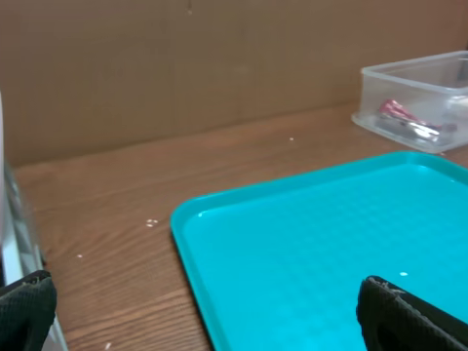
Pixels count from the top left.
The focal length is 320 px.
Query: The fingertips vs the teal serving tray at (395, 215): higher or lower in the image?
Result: lower
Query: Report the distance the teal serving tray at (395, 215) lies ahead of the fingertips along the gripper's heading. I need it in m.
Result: 0.250
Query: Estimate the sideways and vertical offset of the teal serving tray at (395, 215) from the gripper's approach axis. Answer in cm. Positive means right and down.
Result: 22.5, 13.8
